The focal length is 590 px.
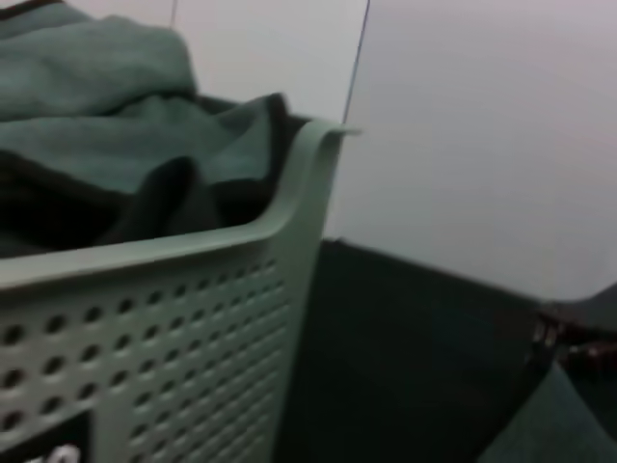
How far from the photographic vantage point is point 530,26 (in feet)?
2.588

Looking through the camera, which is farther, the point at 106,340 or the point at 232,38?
the point at 232,38

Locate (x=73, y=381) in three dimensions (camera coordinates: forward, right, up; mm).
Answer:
(134, -52, -33)

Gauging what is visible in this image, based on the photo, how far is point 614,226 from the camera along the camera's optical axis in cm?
79.9

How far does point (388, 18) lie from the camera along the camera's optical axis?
0.852 meters

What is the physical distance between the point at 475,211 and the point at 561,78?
209 millimetres

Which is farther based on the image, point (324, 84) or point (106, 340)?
point (324, 84)

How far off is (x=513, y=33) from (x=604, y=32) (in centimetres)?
11.1

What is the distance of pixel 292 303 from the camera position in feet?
0.727

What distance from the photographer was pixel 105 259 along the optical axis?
0.416 feet

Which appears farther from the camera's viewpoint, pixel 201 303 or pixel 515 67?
pixel 515 67

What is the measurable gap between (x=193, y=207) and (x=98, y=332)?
4.3 cm

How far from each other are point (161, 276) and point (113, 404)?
0.034 m

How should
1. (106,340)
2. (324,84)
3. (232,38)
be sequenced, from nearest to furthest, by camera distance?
1. (106,340)
2. (232,38)
3. (324,84)

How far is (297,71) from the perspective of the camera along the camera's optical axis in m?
0.749

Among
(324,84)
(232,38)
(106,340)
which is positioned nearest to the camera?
(106,340)

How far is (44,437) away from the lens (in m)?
0.131

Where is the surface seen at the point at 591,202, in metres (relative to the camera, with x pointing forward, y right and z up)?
(0.805, 0.393, 0.043)

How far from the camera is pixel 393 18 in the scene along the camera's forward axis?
0.849 meters

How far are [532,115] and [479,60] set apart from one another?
105 mm

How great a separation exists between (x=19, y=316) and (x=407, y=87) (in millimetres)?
806

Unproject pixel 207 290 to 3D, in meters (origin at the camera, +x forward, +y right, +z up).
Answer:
(0.170, -0.027, -0.016)

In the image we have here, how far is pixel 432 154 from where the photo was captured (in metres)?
0.865
